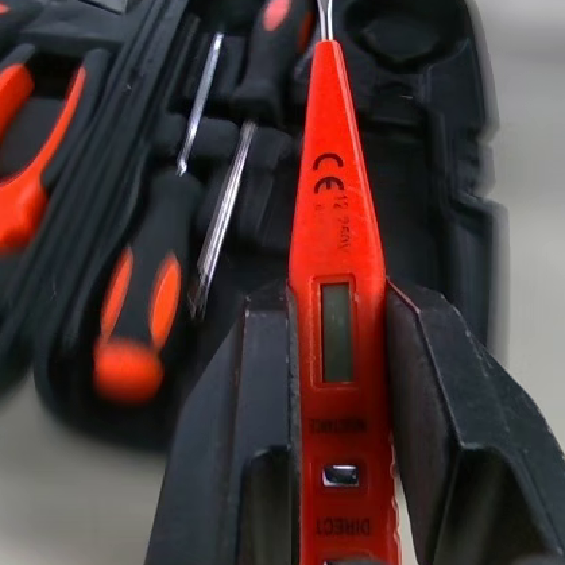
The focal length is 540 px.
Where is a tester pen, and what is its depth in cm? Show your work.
Location: (326, 255)
Endpoints: (287, 275), (384, 272)
Size in pixels = sqrt((384 - 287)^2 + (275 - 272)^2) = 97 px
Actual size: about 1.7 cm
Distance = focal length * actual size / size in pixels = 540 * 1.7 / 97 = 9.5 cm
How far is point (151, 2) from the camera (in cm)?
24.2
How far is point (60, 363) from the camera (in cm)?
16.4
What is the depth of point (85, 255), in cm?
17.8
